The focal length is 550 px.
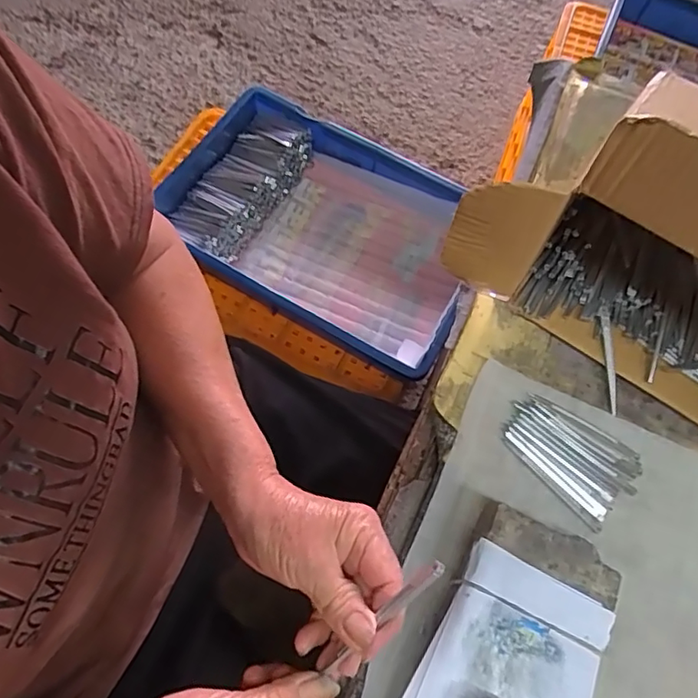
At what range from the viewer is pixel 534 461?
415mm

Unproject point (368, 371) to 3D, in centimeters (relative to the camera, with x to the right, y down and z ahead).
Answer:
(2.6, 3.0, 72.7)

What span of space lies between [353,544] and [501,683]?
12.7 centimetres

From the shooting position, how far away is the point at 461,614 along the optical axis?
1.104 ft

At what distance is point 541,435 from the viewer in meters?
0.420

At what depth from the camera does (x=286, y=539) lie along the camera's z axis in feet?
0.955

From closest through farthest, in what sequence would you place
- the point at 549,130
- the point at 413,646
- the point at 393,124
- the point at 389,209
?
the point at 413,646 < the point at 549,130 < the point at 389,209 < the point at 393,124

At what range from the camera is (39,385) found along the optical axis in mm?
252

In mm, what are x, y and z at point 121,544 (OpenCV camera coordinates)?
(-142, 122, 344)

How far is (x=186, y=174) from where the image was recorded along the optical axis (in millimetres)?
744

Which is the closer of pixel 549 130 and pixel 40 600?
pixel 40 600

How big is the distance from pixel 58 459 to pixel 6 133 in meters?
0.147

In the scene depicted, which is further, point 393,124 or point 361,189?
point 393,124

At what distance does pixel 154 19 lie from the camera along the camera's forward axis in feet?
3.886

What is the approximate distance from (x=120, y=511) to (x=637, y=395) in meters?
0.392

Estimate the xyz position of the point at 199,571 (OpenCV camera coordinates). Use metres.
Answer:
(-0.158, 0.235, 0.581)

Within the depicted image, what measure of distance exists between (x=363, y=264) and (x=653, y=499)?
0.477 m

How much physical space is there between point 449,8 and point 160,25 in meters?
0.662

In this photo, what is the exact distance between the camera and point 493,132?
1201 millimetres

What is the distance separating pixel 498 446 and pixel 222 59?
111.3 centimetres

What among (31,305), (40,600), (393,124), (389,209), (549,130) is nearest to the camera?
(31,305)

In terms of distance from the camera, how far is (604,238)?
1.592 ft

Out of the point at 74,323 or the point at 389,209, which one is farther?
the point at 389,209
